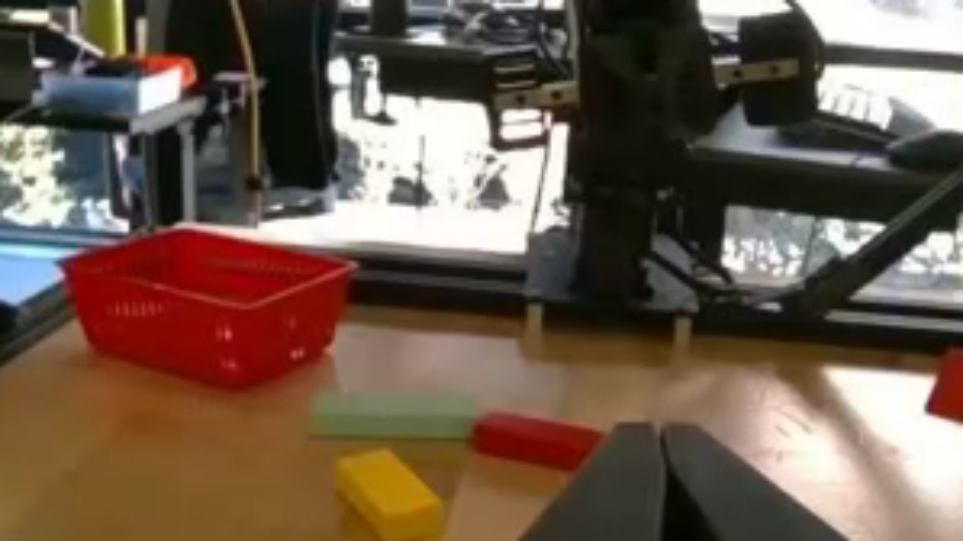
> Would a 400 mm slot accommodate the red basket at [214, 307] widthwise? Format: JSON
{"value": true}
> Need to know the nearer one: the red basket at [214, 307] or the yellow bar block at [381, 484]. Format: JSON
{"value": "yellow bar block"}
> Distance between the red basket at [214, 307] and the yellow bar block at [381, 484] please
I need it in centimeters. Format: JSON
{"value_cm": 18.7}
